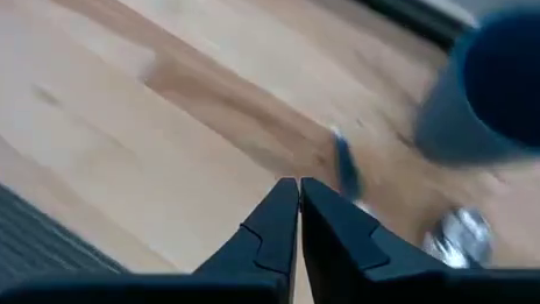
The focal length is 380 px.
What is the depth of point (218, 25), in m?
0.31
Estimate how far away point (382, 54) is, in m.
0.30
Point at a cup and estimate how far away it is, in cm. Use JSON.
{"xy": [524, 100], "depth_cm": 23.8}
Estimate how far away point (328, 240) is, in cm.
7.5
